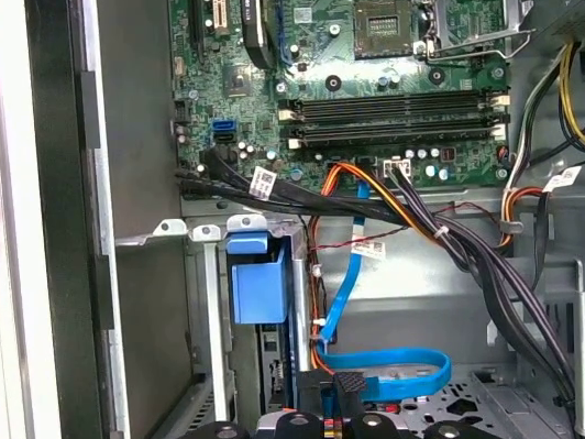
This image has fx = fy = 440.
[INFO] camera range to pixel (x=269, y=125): 33 cm
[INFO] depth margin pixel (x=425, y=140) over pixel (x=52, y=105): 14 cm
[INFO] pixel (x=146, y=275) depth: 27 cm
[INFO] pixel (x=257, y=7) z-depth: 26 cm
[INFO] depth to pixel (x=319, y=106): 32 cm
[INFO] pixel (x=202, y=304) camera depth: 35 cm
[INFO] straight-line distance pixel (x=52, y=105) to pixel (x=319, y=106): 19 cm
